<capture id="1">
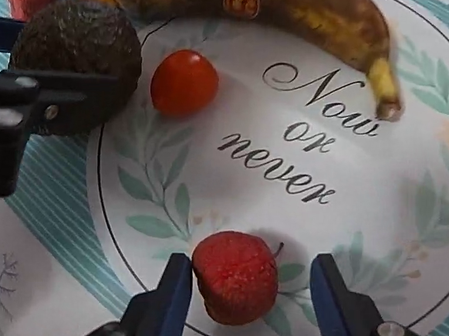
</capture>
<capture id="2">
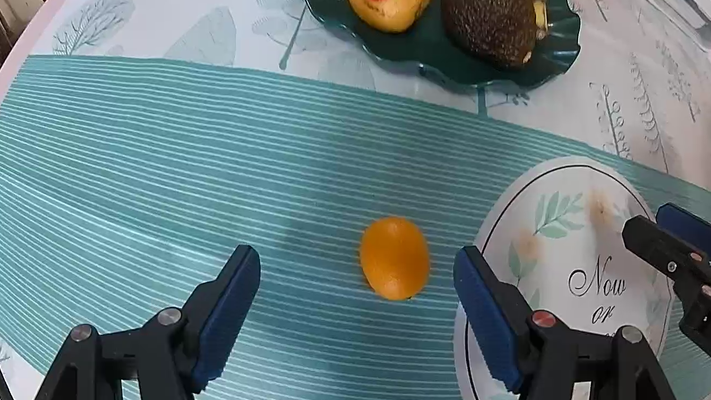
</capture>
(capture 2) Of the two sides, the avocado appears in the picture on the right.
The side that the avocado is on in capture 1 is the left.
